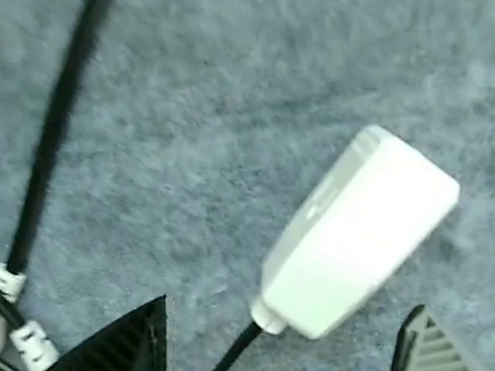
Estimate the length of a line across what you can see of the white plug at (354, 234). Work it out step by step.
Actual span ≈ 5.5 cm
Opposite edges: (279, 331), (419, 152)
Apparent span = √((419 − 279)² + (331 − 152)²) = 227 px
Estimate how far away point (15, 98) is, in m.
0.141
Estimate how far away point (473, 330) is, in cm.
14.0
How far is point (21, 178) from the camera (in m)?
0.148
